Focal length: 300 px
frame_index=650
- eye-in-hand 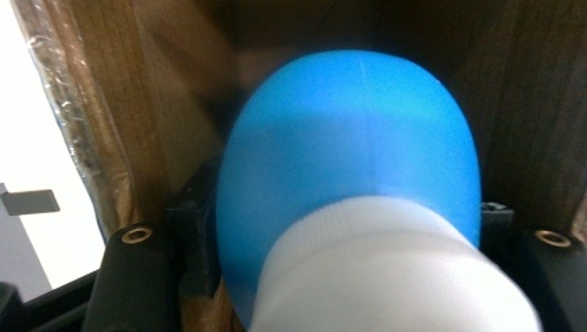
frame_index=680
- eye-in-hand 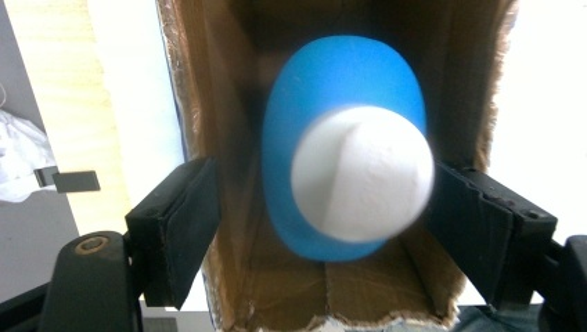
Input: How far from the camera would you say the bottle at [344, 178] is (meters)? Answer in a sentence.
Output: From the viewpoint of this photo, the bottle at [344, 178] is 0.066 meters away.
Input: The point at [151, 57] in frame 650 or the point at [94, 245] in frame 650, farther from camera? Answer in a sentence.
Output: For the point at [151, 57] in frame 650 versus the point at [94, 245] in frame 650, the deeper object is the point at [94, 245] in frame 650.
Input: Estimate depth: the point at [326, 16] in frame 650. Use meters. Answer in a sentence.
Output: By my estimate, the point at [326, 16] in frame 650 is 0.192 meters from the camera.
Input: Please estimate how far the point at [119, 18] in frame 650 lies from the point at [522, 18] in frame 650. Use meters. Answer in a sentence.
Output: The direct distance between the point at [119, 18] in frame 650 and the point at [522, 18] in frame 650 works out to 0.095 meters.
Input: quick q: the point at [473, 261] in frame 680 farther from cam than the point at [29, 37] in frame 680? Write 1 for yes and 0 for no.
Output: 0
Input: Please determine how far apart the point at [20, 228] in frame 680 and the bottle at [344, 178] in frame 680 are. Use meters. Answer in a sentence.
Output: As the crow flies, the point at [20, 228] in frame 680 to the bottle at [344, 178] in frame 680 is 1.462 meters.
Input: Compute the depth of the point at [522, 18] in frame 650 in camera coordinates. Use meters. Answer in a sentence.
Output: The depth of the point at [522, 18] in frame 650 is 0.075 meters.
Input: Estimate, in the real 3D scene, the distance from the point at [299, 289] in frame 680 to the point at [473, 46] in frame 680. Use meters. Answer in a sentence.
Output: The distance of the point at [299, 289] in frame 680 from the point at [473, 46] in frame 680 is about 0.121 meters.
